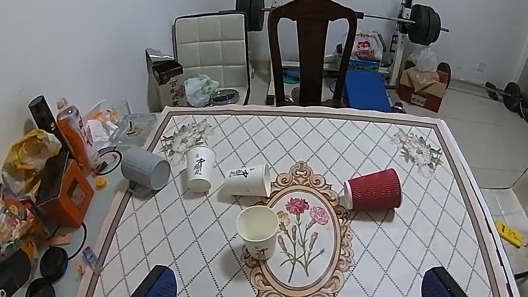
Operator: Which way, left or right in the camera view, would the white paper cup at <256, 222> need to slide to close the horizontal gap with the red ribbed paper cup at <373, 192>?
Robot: Right.
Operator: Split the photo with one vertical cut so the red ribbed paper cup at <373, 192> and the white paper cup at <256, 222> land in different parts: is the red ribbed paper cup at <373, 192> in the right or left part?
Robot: Right.
